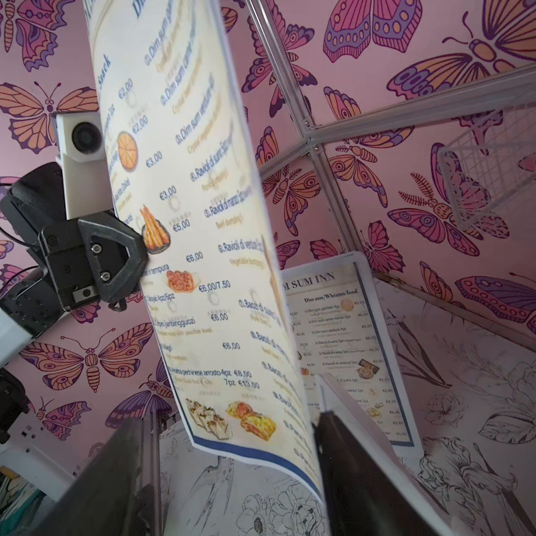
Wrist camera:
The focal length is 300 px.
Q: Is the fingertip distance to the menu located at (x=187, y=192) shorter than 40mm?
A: No.
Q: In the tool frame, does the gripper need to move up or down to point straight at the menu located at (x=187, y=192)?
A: Up.
